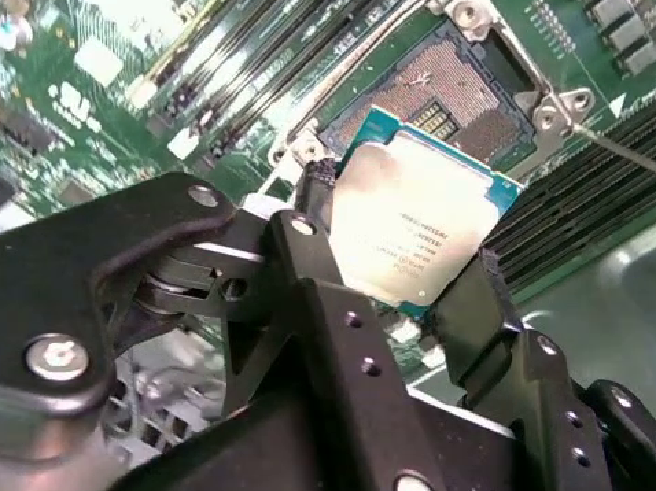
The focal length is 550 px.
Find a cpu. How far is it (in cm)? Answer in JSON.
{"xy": [420, 226], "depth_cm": 14.7}
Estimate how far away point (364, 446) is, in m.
0.065
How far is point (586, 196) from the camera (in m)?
0.207
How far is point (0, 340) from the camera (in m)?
0.060
